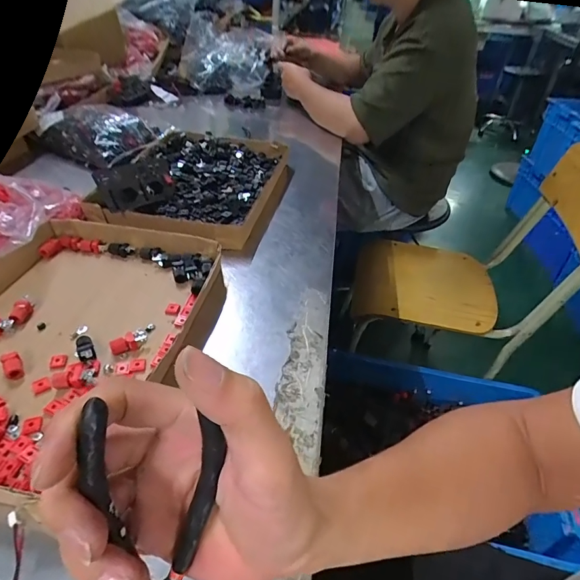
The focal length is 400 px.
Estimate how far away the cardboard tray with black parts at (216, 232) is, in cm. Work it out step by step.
Opposite edges: (86, 197), (260, 241)
Actual size ≈ 28.2 cm
Size in the image = √((260 - 86)² + (241 - 197)²) = 179 px
Depth = focal length × actual size / size in the image = 400 × 28.2 / 179 = 63.0 cm
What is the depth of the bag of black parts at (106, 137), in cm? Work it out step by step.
Opposite edges: (38, 143), (159, 132)
Actual size ≈ 22.2 cm
Size in the image = √((159 - 38)² + (143 - 132)²) = 121 px
Depth = focal length × actual size / size in the image = 400 × 22.2 / 121 = 73.4 cm
